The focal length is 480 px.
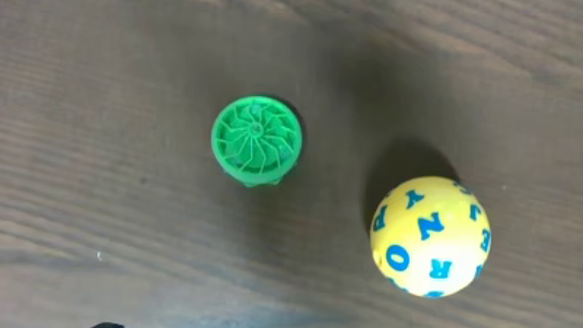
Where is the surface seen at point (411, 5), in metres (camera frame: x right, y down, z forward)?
(0.086, -0.113, 0.332)

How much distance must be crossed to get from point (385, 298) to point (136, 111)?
19.2 centimetres

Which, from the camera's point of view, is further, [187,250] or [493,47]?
[493,47]

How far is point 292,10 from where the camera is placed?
1.077ft

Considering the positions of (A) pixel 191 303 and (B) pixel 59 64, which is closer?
(A) pixel 191 303

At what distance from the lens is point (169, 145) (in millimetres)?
303

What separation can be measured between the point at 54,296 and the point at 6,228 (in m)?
0.049

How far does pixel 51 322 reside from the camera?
276 millimetres

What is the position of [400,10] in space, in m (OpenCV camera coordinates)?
(0.077, -0.108, 0.330)

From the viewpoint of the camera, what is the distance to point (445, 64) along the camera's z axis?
1.051 feet

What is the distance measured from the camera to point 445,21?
0.329 metres

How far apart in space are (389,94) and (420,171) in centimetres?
5.6

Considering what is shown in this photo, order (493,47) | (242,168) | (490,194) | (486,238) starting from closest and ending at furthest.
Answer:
(486,238), (242,168), (490,194), (493,47)

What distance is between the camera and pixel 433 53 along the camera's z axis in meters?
0.322

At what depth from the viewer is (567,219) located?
294 millimetres

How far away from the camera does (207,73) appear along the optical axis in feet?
1.035

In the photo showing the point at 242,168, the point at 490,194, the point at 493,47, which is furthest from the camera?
the point at 493,47

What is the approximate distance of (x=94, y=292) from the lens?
0.280 metres

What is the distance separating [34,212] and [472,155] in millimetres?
272

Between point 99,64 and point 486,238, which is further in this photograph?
point 99,64

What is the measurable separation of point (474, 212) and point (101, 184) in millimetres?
216

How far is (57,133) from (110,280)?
96mm

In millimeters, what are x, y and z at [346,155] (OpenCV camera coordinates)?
(36, -5, 303)
